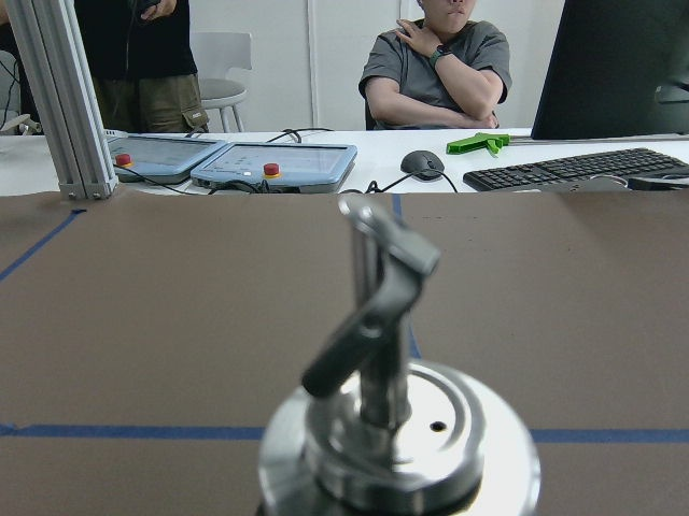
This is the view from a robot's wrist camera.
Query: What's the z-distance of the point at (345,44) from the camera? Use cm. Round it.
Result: 233
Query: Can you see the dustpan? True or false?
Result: false
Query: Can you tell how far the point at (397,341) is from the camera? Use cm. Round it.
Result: 19
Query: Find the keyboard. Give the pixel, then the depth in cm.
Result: (581,168), 97 cm
